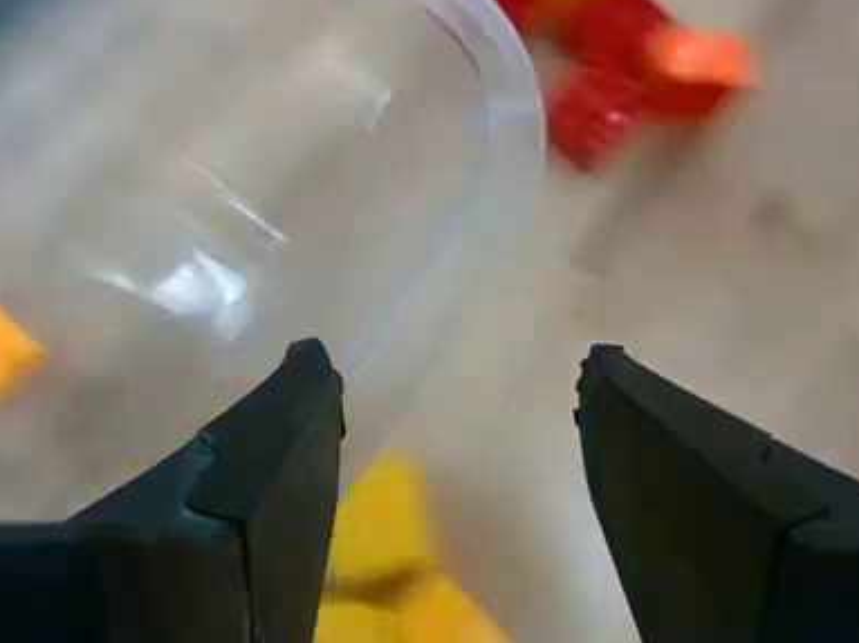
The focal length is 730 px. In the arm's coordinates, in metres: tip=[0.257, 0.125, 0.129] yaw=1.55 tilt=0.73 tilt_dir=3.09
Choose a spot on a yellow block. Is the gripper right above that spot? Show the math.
Yellow block: at (382, 543)
Spot straight below the gripper: (416, 463)
Error right in the picture ≈ -0.011 m
Error up in the picture ≈ -0.024 m
Picture right, in the arm's axes = (cos(yaw), sin(yaw)) = (cos(1.55), sin(1.55)) = (0.021, 1.000)
Picture up, in the arm's axes = (-sin(yaw), cos(yaw)) = (-1.000, 0.021)
Move = error right · picture right + error up · picture up = -0.011 · (0.021, 1.000) + (-0.024) · (-1.000, 0.021) = (0.024, -0.012) m
New position = tip + move = (0.257, 0.125) + (0.024, -0.012) = (0.281, 0.113) m
Distance to move = √(0.024² + (-0.012)²) = 0.027 m
Lined up (within 0.02 m)? 0.027 ≥ 0.02, so no
